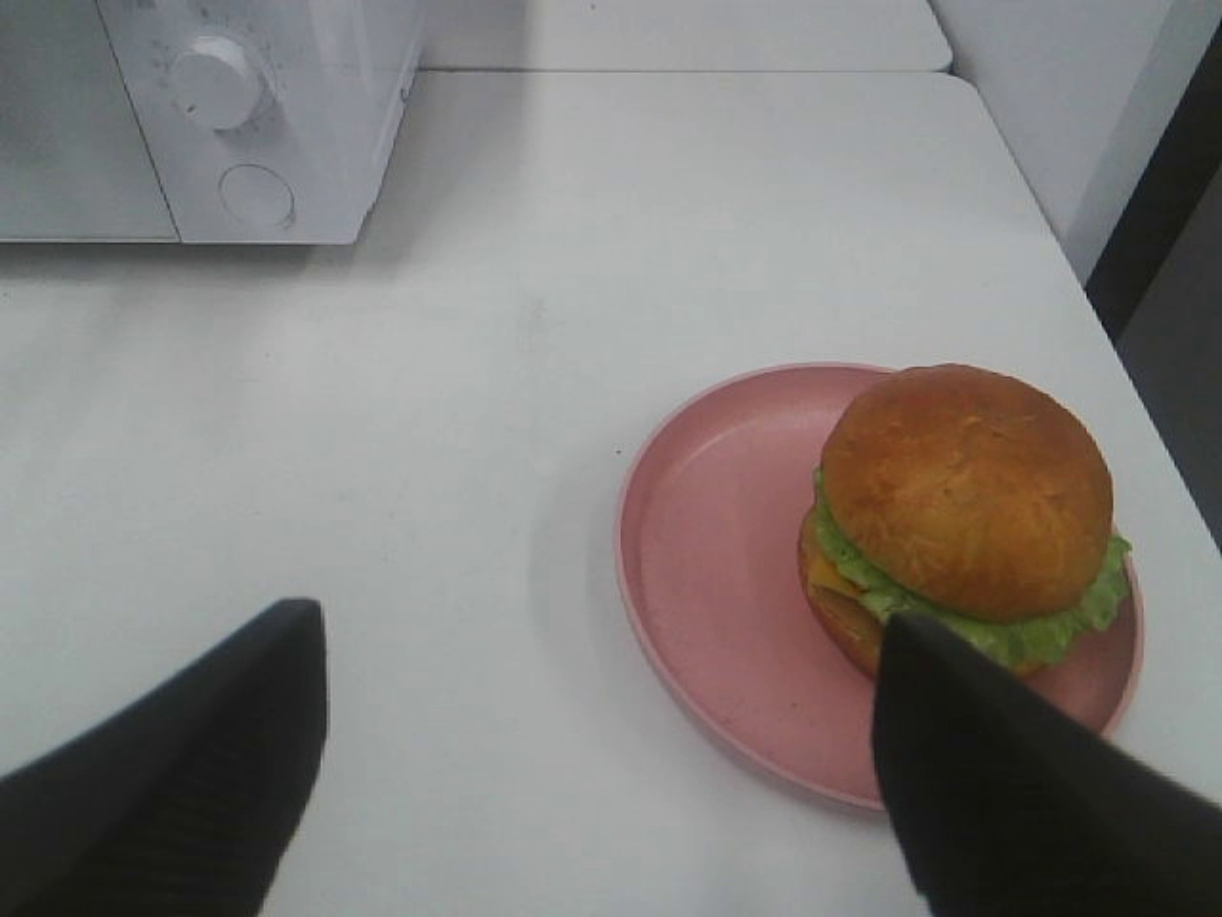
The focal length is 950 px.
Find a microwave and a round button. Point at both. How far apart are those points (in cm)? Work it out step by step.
Microwave: at (163, 119), depth ≈ 43.9 cm
Round button: at (218, 85), depth ≈ 42.3 cm
Difference in the image plane ≈ 3.3 cm
Depth difference = 43.9 - 42.3 = 1.6 cm
Straight-line distance = √(difference in the image plane² + depth difference²) = √(3.3² + 1.6²) = 3.7 cm
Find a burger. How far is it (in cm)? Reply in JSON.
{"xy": [961, 511], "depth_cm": 32.4}
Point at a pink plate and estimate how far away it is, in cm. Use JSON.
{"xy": [715, 501], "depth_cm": 42.7}
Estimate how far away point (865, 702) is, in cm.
36.6
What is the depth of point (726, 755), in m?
0.35
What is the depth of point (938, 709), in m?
0.11
